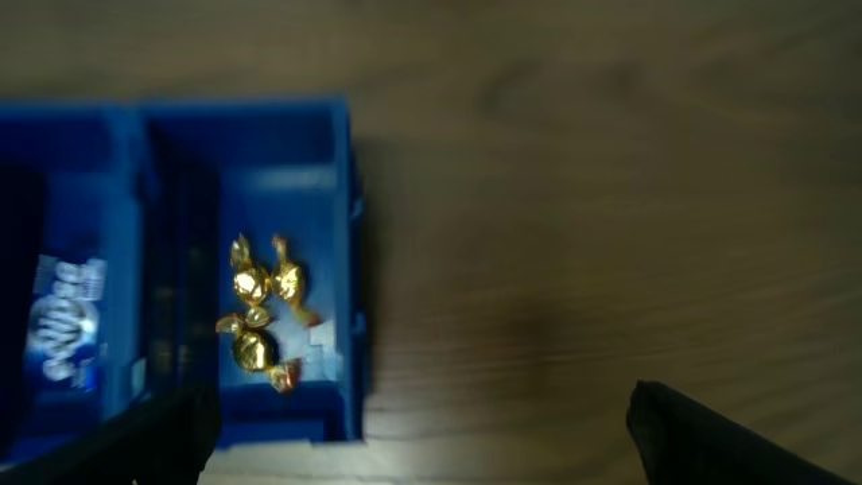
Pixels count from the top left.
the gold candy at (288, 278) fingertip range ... 185 mm
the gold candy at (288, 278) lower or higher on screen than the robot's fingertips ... higher
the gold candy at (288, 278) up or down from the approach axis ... down
